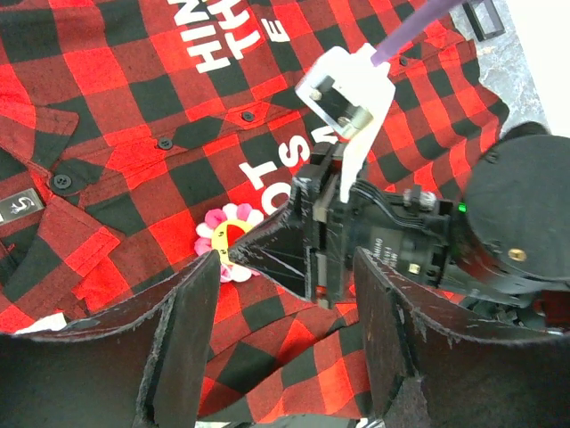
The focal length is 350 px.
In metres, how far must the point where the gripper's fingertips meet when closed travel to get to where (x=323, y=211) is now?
0.045

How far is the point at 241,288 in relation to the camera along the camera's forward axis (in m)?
0.312

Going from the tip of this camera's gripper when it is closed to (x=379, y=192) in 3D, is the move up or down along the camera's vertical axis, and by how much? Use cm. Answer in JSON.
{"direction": "up", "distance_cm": 3.2}

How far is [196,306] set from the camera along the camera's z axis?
11.1 cm

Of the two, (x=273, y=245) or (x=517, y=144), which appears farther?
(x=273, y=245)

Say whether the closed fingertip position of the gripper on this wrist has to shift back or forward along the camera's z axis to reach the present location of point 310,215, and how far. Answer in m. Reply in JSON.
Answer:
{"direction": "forward", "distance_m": 0.046}

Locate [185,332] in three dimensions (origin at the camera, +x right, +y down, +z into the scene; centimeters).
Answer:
(-3.0, 3.4, 10.0)

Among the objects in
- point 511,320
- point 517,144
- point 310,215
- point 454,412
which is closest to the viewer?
point 454,412

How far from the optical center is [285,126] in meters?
0.368

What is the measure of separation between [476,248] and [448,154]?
378 millimetres

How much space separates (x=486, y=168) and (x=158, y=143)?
261mm

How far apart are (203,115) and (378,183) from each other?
21.1 centimetres

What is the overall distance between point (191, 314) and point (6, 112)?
0.250m

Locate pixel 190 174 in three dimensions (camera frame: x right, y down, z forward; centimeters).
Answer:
(-9.0, -3.7, 31.3)

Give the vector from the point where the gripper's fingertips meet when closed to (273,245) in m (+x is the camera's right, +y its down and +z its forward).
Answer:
(-0.009, 0.002, 0.088)

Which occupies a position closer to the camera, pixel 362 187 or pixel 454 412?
pixel 454 412

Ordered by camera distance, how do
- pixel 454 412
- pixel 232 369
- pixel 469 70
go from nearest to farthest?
pixel 454 412
pixel 232 369
pixel 469 70

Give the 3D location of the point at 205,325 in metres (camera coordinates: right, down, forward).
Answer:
(-0.030, 0.038, 0.122)

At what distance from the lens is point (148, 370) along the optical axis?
0.075 m

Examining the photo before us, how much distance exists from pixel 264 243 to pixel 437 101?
0.381m

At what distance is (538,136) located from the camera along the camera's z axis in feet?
0.419

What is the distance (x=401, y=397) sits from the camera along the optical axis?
0.087m

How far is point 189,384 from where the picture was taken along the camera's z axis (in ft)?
0.342

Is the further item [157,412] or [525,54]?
[525,54]

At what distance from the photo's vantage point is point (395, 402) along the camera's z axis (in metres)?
0.091

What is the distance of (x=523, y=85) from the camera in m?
0.606

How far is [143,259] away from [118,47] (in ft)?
0.616
